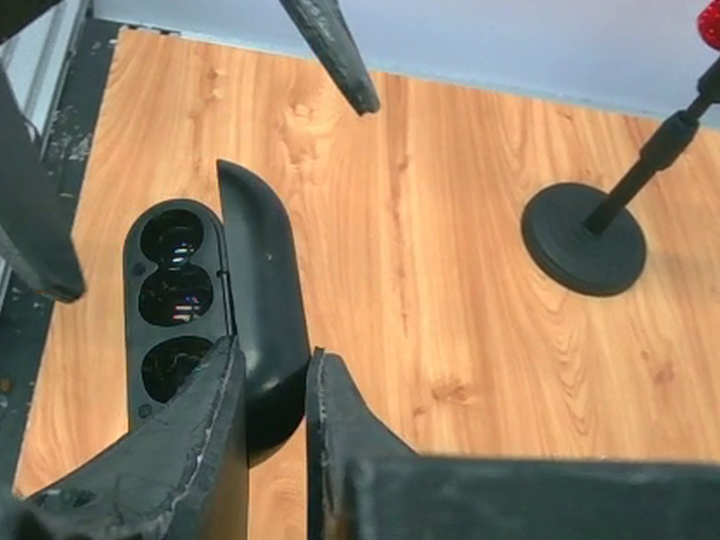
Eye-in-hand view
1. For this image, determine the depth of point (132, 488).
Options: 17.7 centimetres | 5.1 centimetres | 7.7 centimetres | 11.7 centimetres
7.7 centimetres
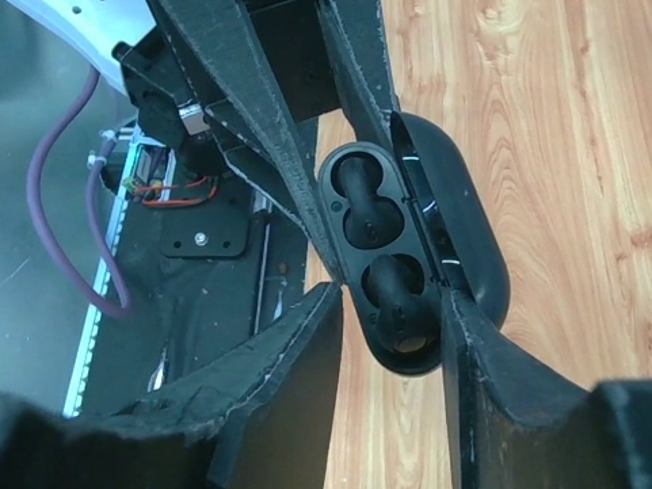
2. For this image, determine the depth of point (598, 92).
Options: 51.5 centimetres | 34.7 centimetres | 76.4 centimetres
51.5 centimetres
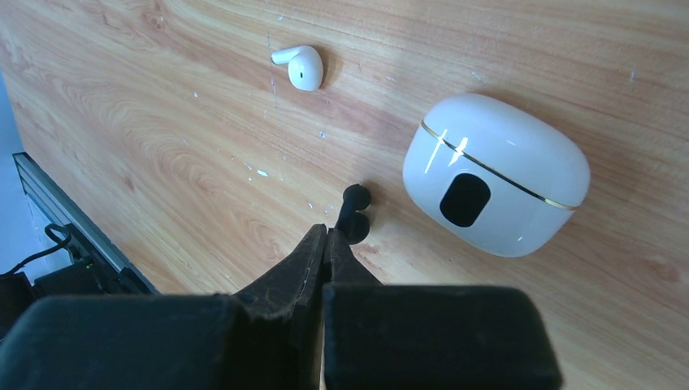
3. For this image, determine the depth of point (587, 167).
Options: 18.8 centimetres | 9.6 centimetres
9.6 centimetres
